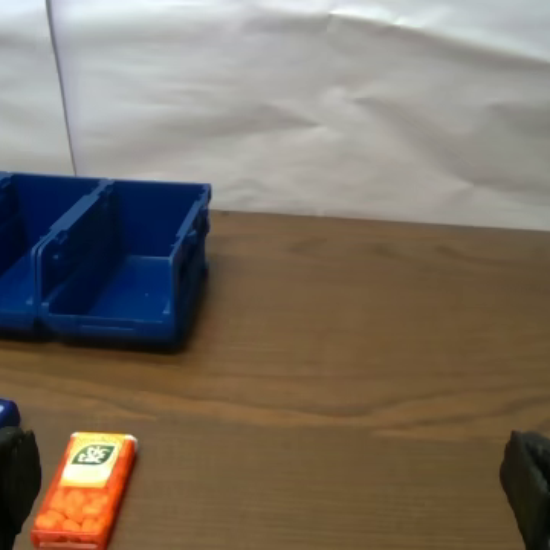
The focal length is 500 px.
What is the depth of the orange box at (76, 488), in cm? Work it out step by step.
Physical span ≈ 3.9 cm
Edges: (52, 481), (122, 503)
Span in the image = √((122 − 52)² + (503 − 481)²) = 73 px
Depth = focal length × physical span / span in the image = 500 × 3.9 / 73 = 26.7 cm
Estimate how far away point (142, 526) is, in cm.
26.0
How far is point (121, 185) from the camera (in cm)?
46.7
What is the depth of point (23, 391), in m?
0.341
